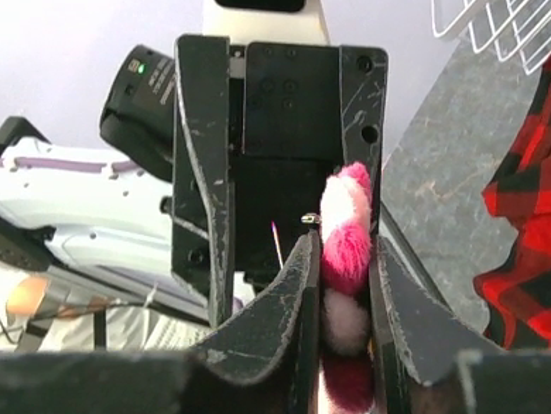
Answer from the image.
How far the fingers are from the point at pixel (348,240) in millimeters?
25
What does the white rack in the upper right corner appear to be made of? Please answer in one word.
Wire
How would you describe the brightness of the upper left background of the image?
Very bright and washed out
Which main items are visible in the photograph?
Gripper jaws, a fuzzy banded item, robot arm parts, checked fabric, a white wire rack
